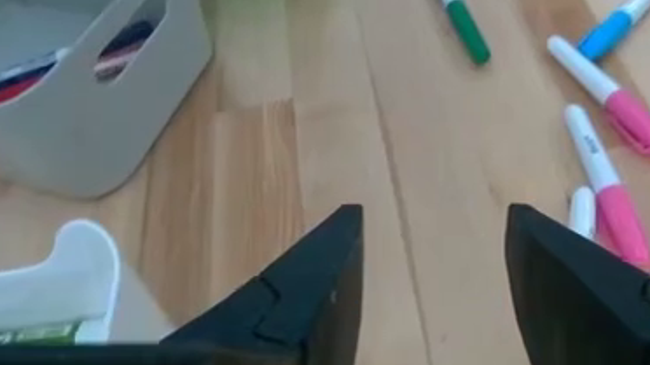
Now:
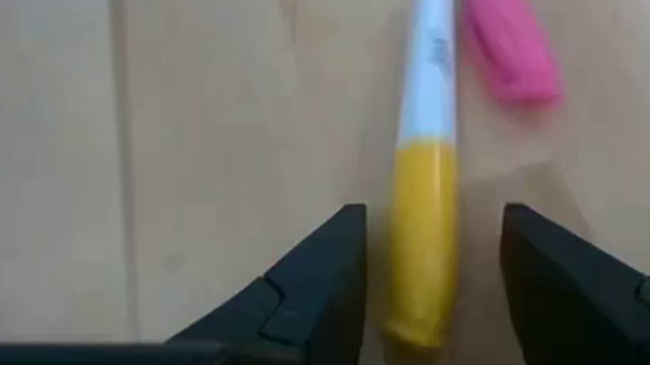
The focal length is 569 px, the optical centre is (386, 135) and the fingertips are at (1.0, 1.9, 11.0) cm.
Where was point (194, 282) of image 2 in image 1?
[462, 351]
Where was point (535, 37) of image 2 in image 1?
[641, 236]
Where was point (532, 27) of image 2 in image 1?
[641, 229]
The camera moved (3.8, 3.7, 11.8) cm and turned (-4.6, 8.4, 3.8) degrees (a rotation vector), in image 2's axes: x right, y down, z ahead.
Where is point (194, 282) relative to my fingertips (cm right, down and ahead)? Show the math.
In image 1: (462, 351)
Lens distortion: small
With the camera's turn undone = (462, 351) rotated by (4.6, -8.4, -3.8) degrees = (389, 296)
Disparity in x = 389 - 194 = 195 px
Pixels from centre = 389 - 386 = 3 px
Depth = (focal length * move right - pixels from centre * move ahead) / disparity = (569 * 3.8 - 3 * 11.8) / 195 = (2162.2 - 35.4) / 195 = 2126.8 / 195 = 10.9 cm
Right of the camera = (x - centre x) * depth / focal length = (194 - 386) * 10.9 / 569 = -3.7 cm
Down from the camera = (y - centre y) * depth / focal length = (282 - 135) * 10.9 / 569 = 2.8 cm
From the fingertips = (right, down, depth) - fingertips = (-3.7, 2.8, 10.9) - (1.0, 1.9, 11.0) = (-4.7, 0.9, -0.1) cm
Would closing now pinch that exact spot? maybe
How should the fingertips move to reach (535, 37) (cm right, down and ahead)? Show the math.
In image 1: (641, 236)
Lens distortion: small
With the camera's turn undone = (641, 236) rotated by (4.6, -8.4, -3.8) degrees = (549, 172)
Disparity in y = 172 - 37 = 135 px
Pixels from centre = 172 - 135 = 37 px
Depth = (focal length * move down - pixels from centre * move ahead) / disparity = (569 * 3.7 - 37 * 11.8) / 135 = (2105.3 - 436.6) / 135 = 1668.7 / 135 = 12.4 cm
Right of the camera = (x - centre x) * depth / focal length = (535 - 386) * 12.4 / 569 = 3.2 cm
Down from the camera = (y - centre y) * depth / focal length = (37 - 135) * 12.4 / 569 = -2.1 cm
From the fingertips = (right, down, depth) - fingertips = (3.2, -2.1, 12.4) - (1.0, 1.9, 11.0) = (2.2, -4.0, 1.4) cm
Would closing now pinch that exact spot? no
